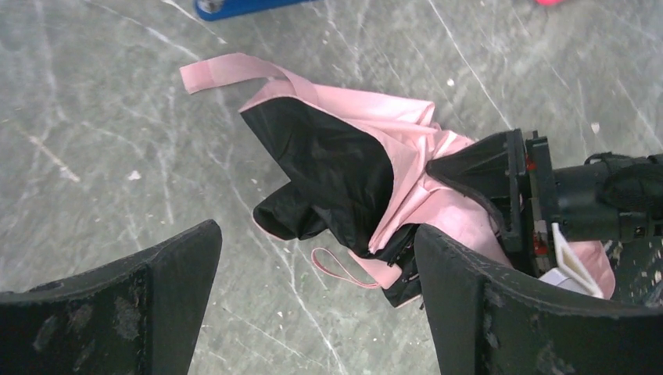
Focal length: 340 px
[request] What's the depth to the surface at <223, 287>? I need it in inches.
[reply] ~14.2 in.
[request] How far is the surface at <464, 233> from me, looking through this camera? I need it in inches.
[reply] ~10.4 in.
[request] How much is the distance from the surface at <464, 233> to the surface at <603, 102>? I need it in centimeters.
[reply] ~24.4 cm.
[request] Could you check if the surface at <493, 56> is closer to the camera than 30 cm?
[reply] No.
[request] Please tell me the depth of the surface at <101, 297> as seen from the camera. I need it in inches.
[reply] ~2.8 in.
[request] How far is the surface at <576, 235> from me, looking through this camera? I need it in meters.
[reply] ~0.237 m.
